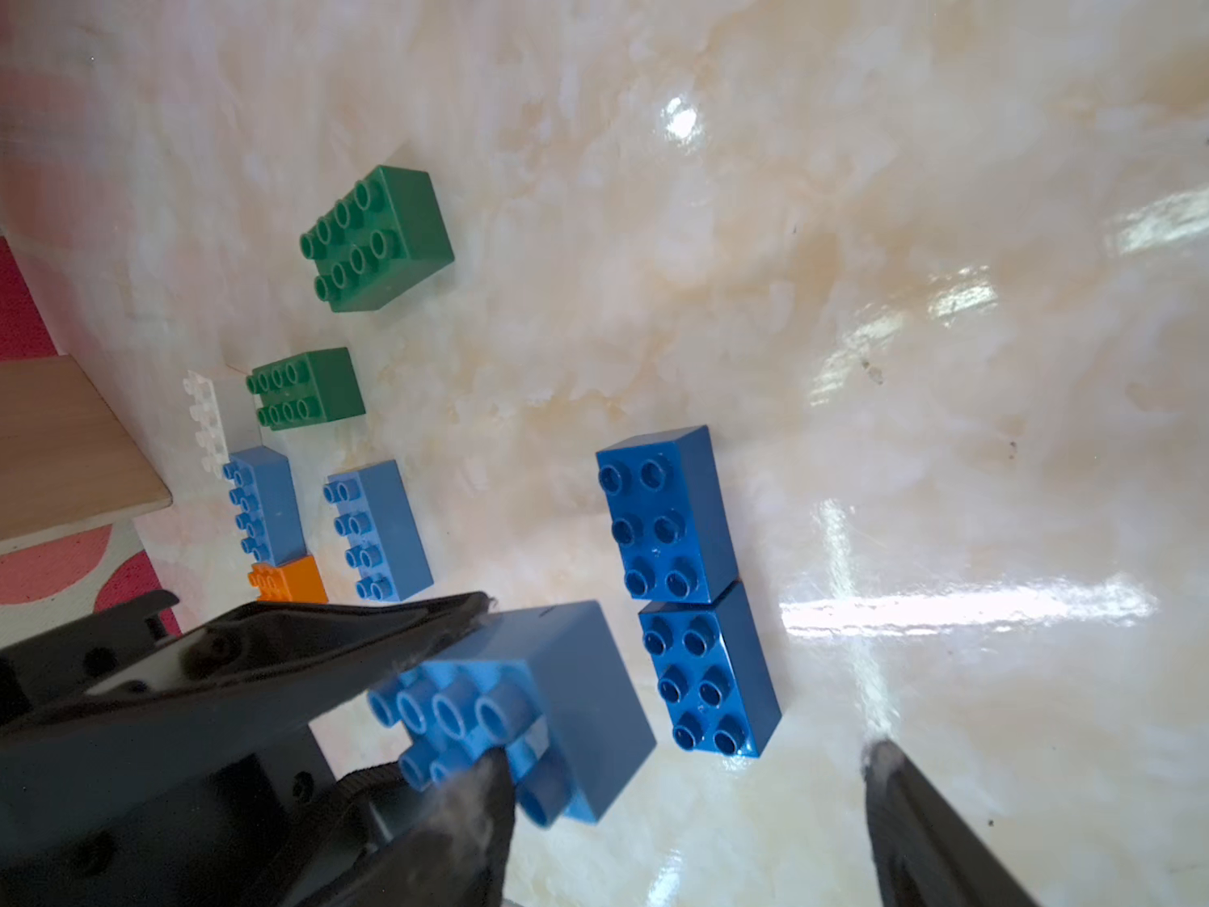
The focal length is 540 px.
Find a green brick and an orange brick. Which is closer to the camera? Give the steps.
Green brick: pixel (376, 244), depth ≈ 20.0 cm
Orange brick: pixel (289, 584), depth ≈ 34.4 cm
Comparison: 20.0 < 34.4
Answer: green brick
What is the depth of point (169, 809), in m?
0.11
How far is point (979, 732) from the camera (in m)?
0.15
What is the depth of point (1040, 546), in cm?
13.1
